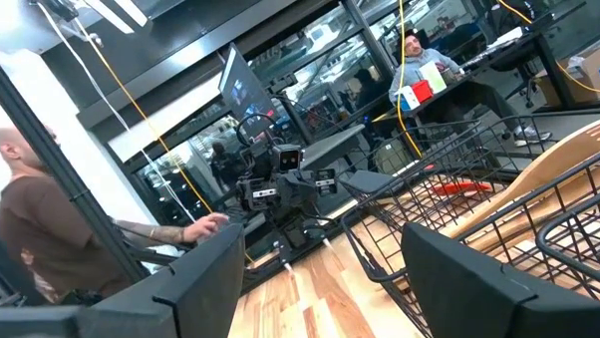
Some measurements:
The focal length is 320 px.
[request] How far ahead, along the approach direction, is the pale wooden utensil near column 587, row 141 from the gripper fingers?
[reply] 7.0 inches
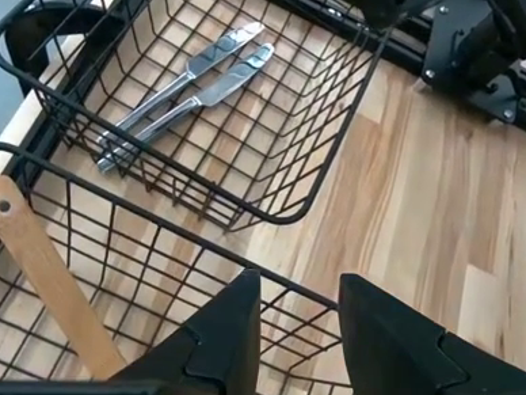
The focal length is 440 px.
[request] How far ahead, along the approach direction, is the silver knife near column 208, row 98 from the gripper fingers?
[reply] 13.5 inches
